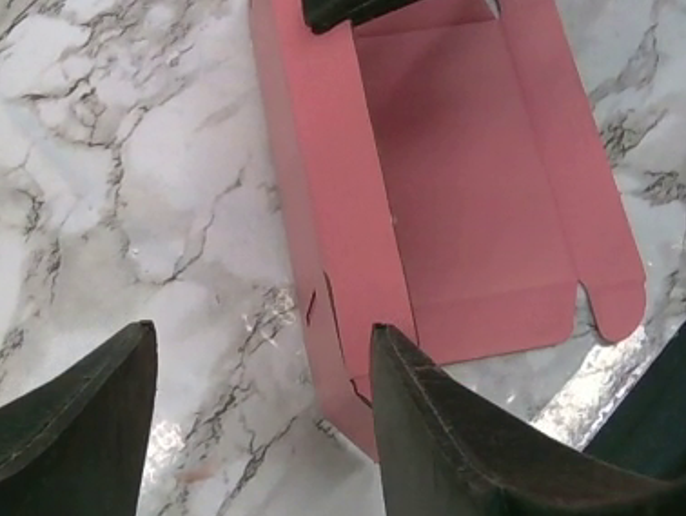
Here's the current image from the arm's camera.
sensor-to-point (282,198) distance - 26.0 cm
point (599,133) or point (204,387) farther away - Point (599,133)
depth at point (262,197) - 27.1 cm
